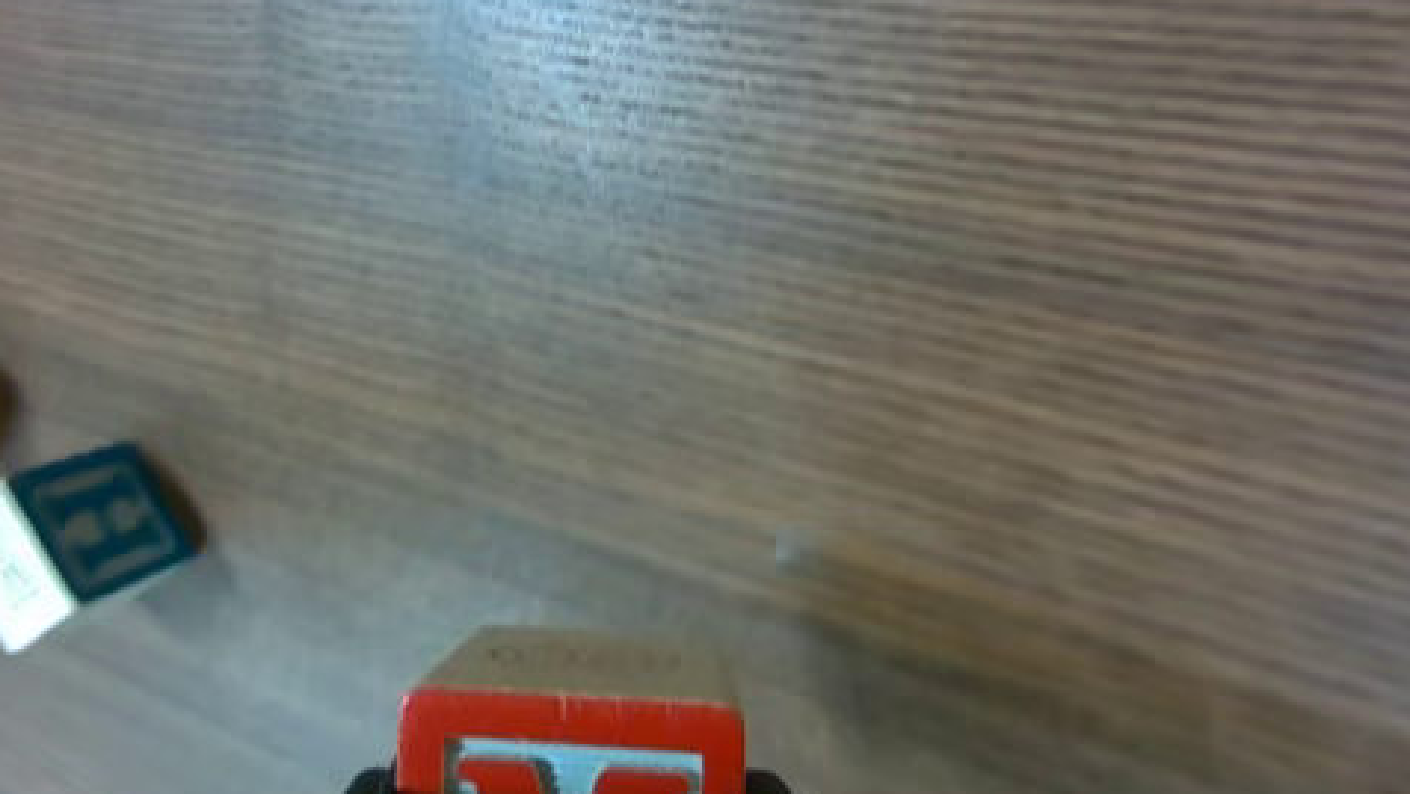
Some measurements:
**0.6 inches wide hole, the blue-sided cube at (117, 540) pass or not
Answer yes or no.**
No

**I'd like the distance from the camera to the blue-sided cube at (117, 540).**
7.7 inches

